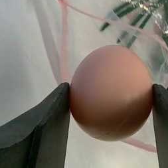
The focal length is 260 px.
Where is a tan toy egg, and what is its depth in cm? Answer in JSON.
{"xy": [109, 76], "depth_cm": 12.9}
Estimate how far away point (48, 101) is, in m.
0.11
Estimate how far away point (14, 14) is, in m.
0.28
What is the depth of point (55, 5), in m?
0.31
